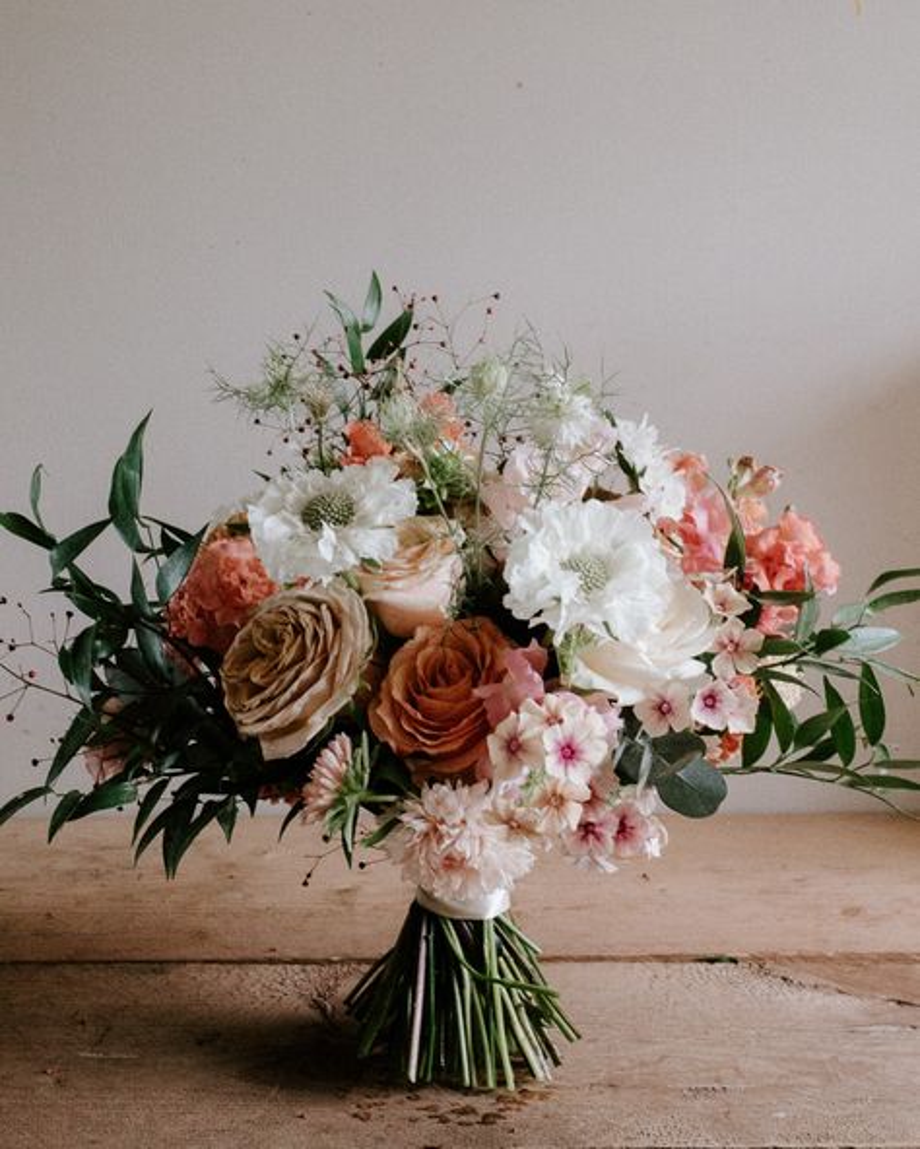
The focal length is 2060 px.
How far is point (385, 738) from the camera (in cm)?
84.5
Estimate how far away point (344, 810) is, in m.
0.834
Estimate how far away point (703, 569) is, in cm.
87.8
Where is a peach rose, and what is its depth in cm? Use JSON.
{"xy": [295, 664], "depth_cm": 83.8}
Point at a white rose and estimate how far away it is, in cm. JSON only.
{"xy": [649, 651], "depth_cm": 83.5}
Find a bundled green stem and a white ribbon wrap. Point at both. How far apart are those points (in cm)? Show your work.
Bundled green stem: at (460, 1004), depth ≈ 93.2 cm
White ribbon wrap: at (466, 905), depth ≈ 93.3 cm
Difference across the image ≈ 4.5 cm
Depth difference = 93.3 - 93.2 = 0.1 cm
Distance = √(difference across the image² + depth difference²) = √(4.5² + 0.1²) = 4.5 cm
